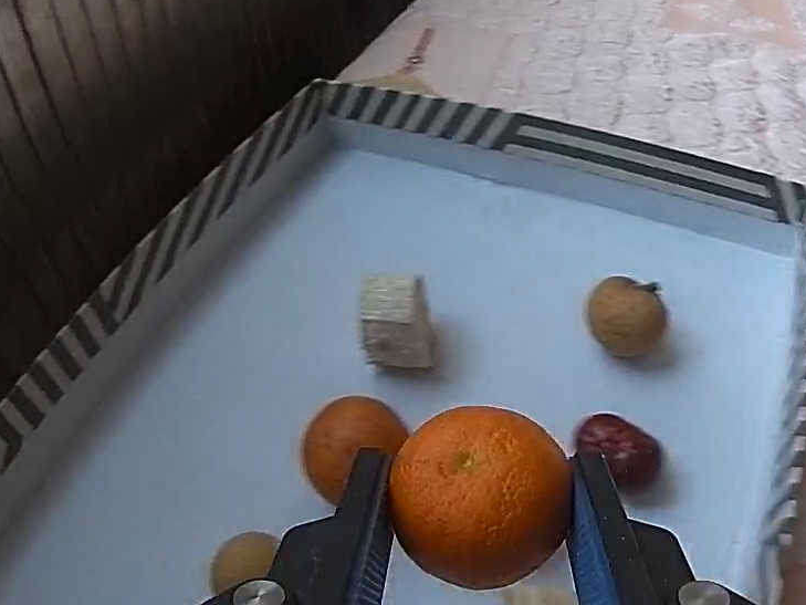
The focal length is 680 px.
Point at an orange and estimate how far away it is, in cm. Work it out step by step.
Position in the image: (481, 483)
Edges: (389, 497), (571, 497)
Size in the image = 571 - 389 = 182 px
Physical size ~ 3.0 cm
Distance from the camera = focal length * physical size / size in the image = 680 * 3.0 / 182 = 11.2 cm
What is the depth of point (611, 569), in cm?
8.6
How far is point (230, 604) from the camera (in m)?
0.076
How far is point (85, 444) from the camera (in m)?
0.206
